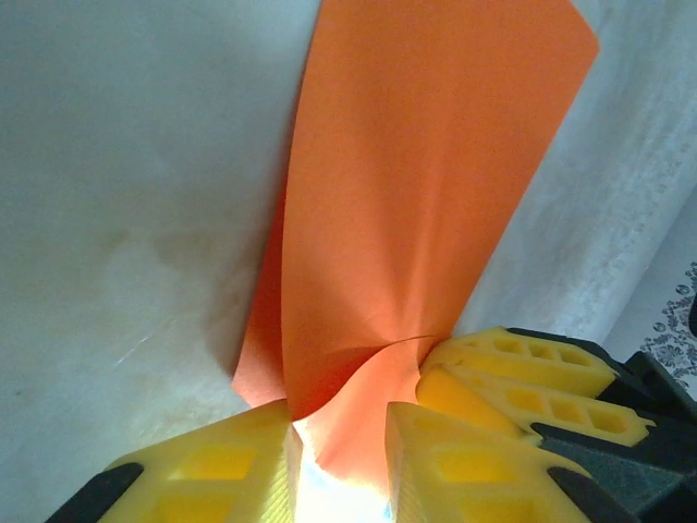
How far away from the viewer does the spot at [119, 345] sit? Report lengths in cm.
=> 6.7 centimeters
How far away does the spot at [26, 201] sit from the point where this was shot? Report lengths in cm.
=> 5.0 centimeters
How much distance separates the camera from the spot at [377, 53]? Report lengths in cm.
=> 7.7 centimeters
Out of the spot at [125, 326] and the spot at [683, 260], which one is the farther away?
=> the spot at [683, 260]
